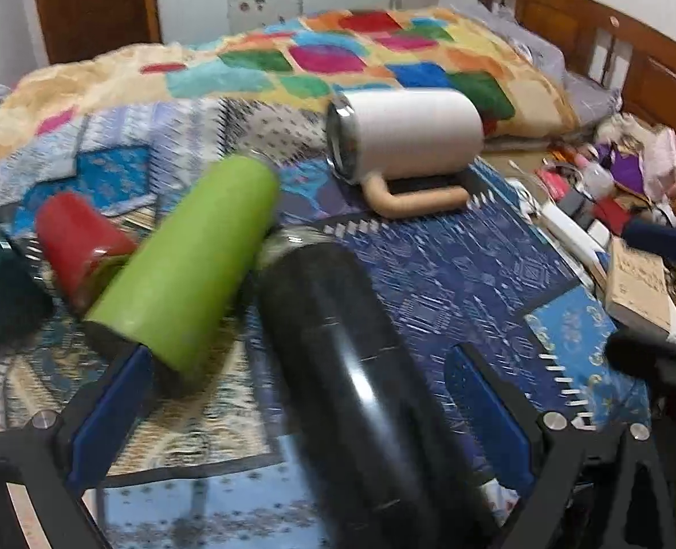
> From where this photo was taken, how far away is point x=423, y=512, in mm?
97 mm or so.
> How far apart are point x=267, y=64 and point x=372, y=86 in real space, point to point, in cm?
I'd say 21.3 cm.
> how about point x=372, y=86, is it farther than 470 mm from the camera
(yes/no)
yes
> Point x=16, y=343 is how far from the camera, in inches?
Approximately 6.7 in.
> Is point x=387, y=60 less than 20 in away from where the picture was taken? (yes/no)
no
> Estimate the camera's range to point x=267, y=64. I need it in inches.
I'd say 23.2 in.
